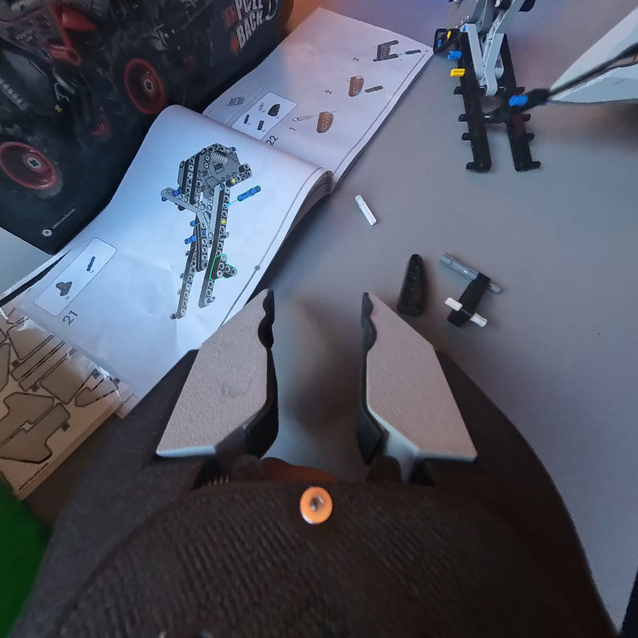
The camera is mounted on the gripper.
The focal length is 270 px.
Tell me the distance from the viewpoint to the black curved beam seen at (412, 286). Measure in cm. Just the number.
16.5
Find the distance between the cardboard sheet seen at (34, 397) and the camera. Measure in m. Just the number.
0.148
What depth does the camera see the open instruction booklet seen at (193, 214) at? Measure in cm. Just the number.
17.1
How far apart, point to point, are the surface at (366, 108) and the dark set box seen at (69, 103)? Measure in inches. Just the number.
7.9
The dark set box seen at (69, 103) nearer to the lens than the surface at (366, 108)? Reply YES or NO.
YES
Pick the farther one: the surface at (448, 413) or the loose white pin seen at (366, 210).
loose white pin seen at (366, 210)
